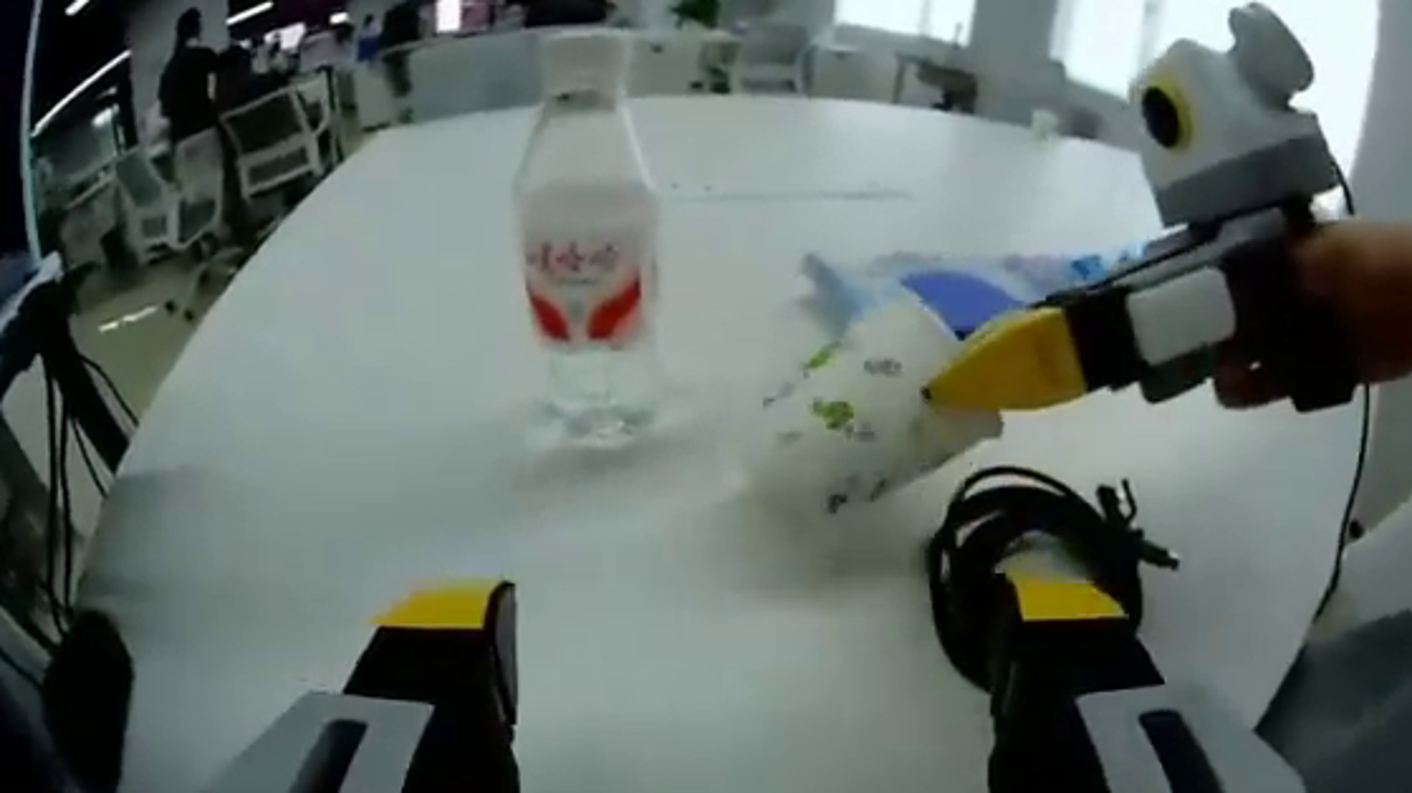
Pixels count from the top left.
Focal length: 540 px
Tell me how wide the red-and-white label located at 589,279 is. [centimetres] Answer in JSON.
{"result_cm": 4.6}
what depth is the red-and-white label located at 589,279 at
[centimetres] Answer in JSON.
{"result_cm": 18.6}
